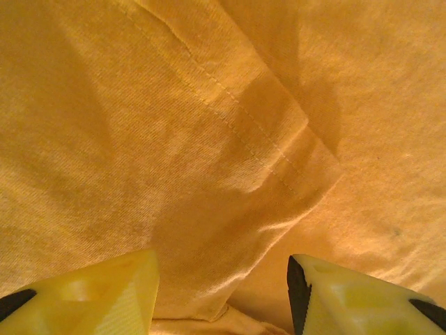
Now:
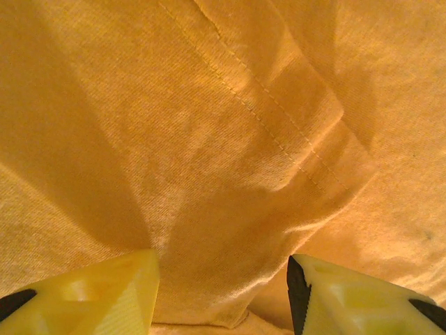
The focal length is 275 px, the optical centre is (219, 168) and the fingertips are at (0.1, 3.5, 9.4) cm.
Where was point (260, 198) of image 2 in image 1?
[235, 199]
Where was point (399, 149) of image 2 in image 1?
[364, 152]
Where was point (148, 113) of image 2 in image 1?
[128, 123]
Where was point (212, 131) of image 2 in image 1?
[188, 138]
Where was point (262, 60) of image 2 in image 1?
[230, 75]
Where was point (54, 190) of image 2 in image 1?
[40, 194]
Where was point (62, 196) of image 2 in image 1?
[48, 200]
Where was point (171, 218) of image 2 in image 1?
[152, 218]
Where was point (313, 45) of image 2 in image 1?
[280, 60]
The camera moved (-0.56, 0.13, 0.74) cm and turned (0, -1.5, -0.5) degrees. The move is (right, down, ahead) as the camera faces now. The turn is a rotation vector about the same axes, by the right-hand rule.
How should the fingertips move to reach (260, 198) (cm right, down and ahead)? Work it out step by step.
Match in image 1: (235, 199)
Lens distortion: small
Without the rotation = (235, 199) rotated by (0, 1.5, 0.5) degrees = (242, 199)
Parallax in x = 242 - 260 = -18 px
Pixels from centre = 242 - 219 = 23 px
Depth = (focal length · move right - pixels from centre · move ahead) / parallax = (275 · (-0.56) - 23 · 0.74) / (-18) = (-154 - 17.02) / (-18) = -171.02 / (-18) = 9.5 cm
Right of the camera = (x - centre x) · depth / focal length = (260 - 219) · 9.5 / 275 = 1.4 cm
Down from the camera = (y - centre y) · depth / focal length = (198 - 168) · 9.5 / 275 = 1.0 cm
From the fingertips = (right, down, depth) - fingertips = (1.4, 1.0, 9.5) - (0.1, 3.5, 9.4) = (1.3, -2.5, 0.1) cm
Is that point where the fingertips would close? no
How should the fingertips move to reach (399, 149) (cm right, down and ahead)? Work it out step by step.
Match in image 1: (364, 152)
Lens distortion: small
Without the rotation = (364, 152) rotated by (0, 1.5, 0.5) degrees = (373, 153)
Parallax in x = 373 - 399 = -26 px
Pixels from centre = 373 - 219 = 154 px
Depth = (focal length · move right - pixels from centre · move ahead) / parallax = (275 · (-0.56) - 154 · 0.74) / (-26) = (-154 - 113.96) / (-26) = -267.96 / (-26) = 10.3 cm
Right of the camera = (x - centre x) · depth / focal length = (399 - 219) · 10.3 / 275 = 6.7 cm
Down from the camera = (y - centre y) · depth / focal length = (149 - 168) · 10.3 / 275 = -0.7 cm
From the fingertips = (right, down, depth) - fingertips = (6.7, -0.7, 10.3) - (0.1, 3.5, 9.4) = (6.6, -4.2, 0.9) cm
Is that point where the fingertips would close? no
